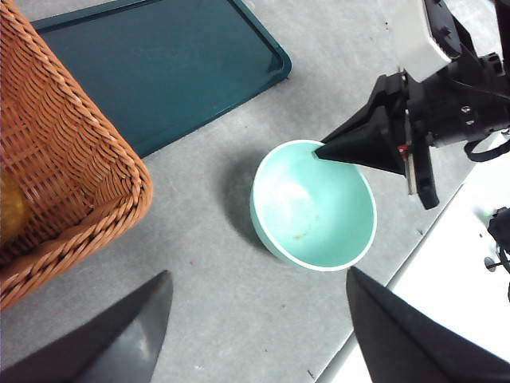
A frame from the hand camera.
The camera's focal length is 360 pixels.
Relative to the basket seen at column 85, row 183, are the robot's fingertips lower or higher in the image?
Lower
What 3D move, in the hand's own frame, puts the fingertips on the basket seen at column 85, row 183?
Left 140 millimetres, then down 24 millimetres, then forward 166 millimetres
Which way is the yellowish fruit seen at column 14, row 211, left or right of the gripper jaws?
Left
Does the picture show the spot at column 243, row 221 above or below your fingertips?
Above
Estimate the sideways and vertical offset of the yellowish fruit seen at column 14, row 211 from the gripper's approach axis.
Left 163 millimetres, then down 25 millimetres
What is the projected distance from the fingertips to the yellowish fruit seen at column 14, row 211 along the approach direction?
115 millimetres
